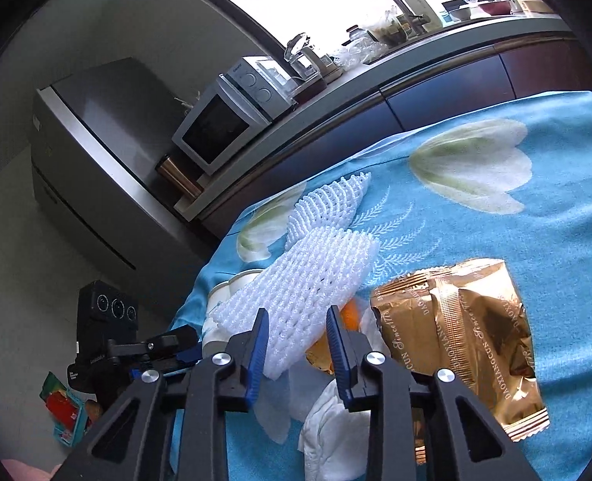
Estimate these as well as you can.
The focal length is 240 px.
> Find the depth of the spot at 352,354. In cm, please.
7.9 centimetres
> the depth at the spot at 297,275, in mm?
158 millimetres
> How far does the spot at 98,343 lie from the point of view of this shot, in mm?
132 millimetres
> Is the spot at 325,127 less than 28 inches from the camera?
yes
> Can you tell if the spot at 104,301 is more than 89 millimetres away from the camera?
yes
